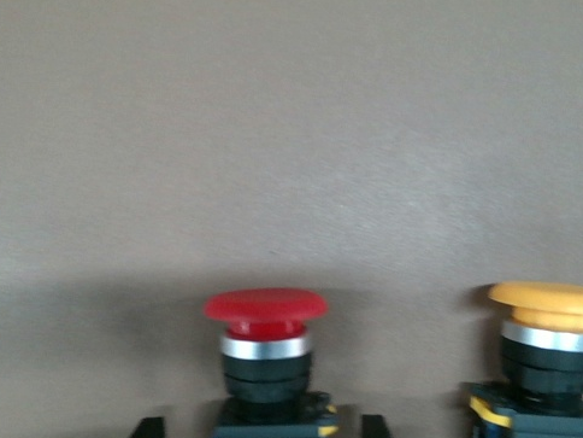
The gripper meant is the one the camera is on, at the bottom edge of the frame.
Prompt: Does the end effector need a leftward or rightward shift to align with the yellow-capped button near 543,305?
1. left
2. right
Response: 2.

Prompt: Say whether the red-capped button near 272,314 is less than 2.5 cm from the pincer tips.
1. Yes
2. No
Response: 2.

